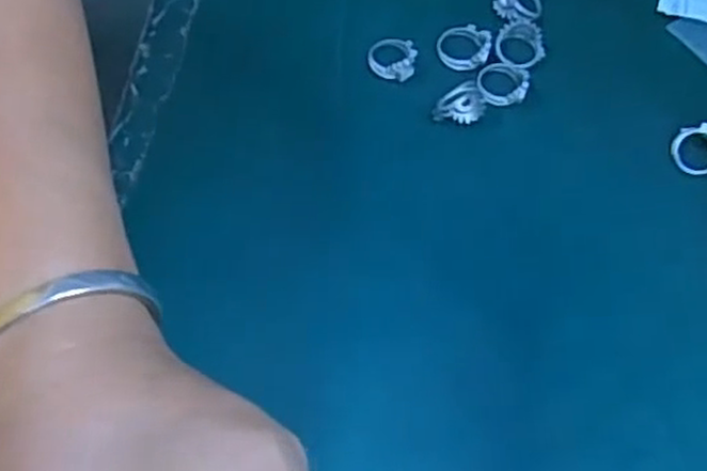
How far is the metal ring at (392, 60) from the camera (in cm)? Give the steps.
Edges: (366, 59), (416, 59)
Physical size ≈ 2.3 cm
Size in the image = 416 - 366 = 50 px
Focal length ≈ 770 px
Depth = focal length * physical size / size in the image = 770 * 2.3 / 50 = 35.4 cm
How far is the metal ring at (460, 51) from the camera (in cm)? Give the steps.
Edges: (435, 46), (492, 46)
Physical size ≈ 2.6 cm
Size in the image = 492 - 435 = 57 px
Depth = focal length * physical size / size in the image = 770 * 2.6 / 57 = 35.1 cm
